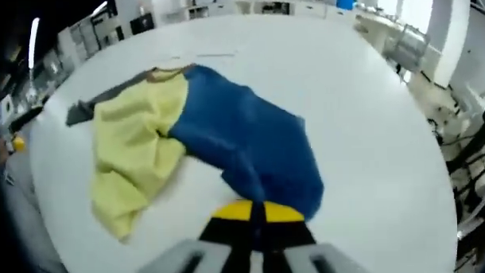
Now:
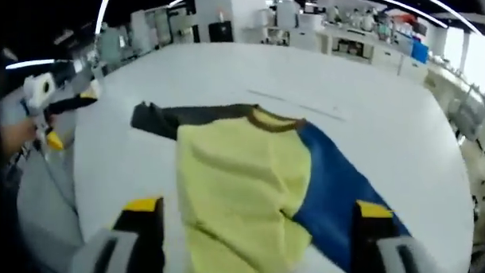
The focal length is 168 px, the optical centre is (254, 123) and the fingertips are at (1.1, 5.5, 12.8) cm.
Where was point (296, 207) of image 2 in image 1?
[170, 124]
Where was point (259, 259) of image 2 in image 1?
[136, 175]
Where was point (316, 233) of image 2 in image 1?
[191, 143]
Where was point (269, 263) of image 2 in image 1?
[144, 177]
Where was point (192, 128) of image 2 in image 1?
[105, 102]
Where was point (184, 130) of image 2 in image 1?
[99, 106]
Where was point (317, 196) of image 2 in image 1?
[193, 112]
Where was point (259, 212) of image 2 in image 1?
[138, 136]
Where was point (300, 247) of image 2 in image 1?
[174, 158]
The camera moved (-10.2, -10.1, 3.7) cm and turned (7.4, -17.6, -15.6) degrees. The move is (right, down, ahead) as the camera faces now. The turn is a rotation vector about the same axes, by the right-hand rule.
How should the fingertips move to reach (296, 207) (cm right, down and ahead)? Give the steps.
Match in image 1: (170, 124)
Lens distortion: too large to triangulate
Depth by eye ≈ 19.3 cm
Right of the camera ≈ 5.4 cm
Down from the camera ≈ 10.8 cm
From the fingertips = (right, down, depth) - fingertips = (5.4, 10.8, 19.3) - (1.1, 5.5, 12.8) = (4.3, 5.3, 6.5) cm
Between the fingers? no
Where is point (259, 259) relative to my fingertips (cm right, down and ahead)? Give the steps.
Match in image 1: (136, 175)
Lens distortion: too large to triangulate
Depth by eye ≈ 13.7 cm
Right of the camera ≈ 0.6 cm
Down from the camera ≈ 14.7 cm
From the fingertips = (right, down, depth) - fingertips = (0.6, 14.7, 13.7) - (1.1, 5.5, 12.8) = (-0.5, 9.2, 0.9) cm
Between the fingers? no
